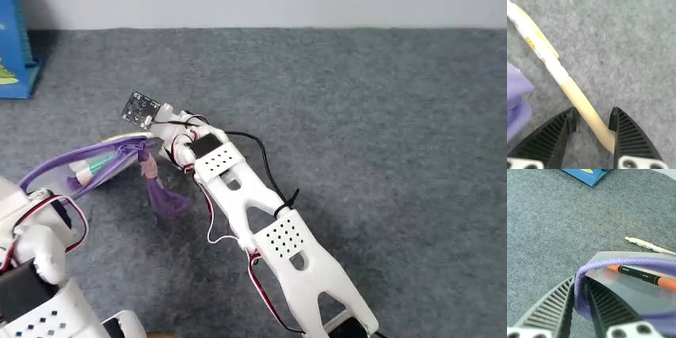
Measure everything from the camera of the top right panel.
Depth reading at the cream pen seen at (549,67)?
114 millimetres
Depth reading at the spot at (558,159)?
86 millimetres
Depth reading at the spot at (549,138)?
88 millimetres
